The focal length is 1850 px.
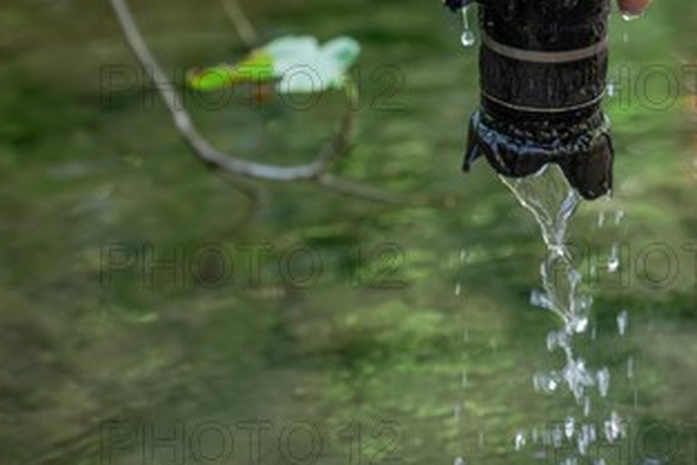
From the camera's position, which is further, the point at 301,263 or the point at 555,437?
the point at 301,263

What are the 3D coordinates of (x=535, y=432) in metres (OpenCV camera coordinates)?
(0.32, 0.35, 3.23)

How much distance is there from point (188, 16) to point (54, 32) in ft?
1.21

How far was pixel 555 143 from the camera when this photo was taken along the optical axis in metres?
2.29

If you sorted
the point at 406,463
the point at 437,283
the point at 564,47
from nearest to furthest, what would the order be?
the point at 564,47 → the point at 406,463 → the point at 437,283

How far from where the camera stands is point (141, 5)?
5.19 metres

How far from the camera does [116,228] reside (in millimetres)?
3988

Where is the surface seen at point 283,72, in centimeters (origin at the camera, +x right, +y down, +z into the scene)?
(-12, -29, 333)

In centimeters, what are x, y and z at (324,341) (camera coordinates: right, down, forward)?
(-5, 21, 354)

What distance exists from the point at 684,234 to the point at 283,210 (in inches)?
34.1

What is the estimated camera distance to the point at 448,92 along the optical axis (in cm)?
456

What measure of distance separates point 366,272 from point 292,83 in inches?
22.0

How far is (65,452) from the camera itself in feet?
10.6

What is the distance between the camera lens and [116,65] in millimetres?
4804

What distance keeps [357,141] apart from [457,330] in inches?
34.6

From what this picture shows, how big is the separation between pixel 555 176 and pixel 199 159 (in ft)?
4.57

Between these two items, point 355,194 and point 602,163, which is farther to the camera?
point 355,194

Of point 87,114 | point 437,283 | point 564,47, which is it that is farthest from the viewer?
point 87,114

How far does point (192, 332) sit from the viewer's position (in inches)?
141

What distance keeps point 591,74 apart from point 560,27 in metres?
0.10

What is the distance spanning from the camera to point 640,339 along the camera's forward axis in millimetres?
3510

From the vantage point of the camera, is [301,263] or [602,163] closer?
[602,163]

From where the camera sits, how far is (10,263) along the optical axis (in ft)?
12.6
